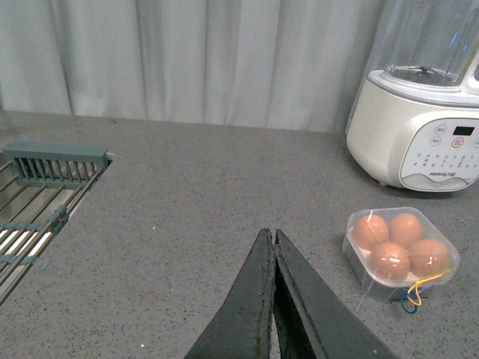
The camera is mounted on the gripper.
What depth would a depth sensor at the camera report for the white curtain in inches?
26.1 in

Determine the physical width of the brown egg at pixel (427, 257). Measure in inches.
1.7 in

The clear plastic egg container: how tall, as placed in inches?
2.6 in

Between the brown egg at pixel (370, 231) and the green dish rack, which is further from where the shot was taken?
the green dish rack

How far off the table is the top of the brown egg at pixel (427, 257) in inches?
2.6 in

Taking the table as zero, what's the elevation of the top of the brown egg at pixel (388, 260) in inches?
2.4 in

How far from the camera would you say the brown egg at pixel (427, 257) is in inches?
12.4 in

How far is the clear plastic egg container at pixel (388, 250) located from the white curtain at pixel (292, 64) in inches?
18.9 in

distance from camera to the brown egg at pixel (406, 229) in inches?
14.2 in

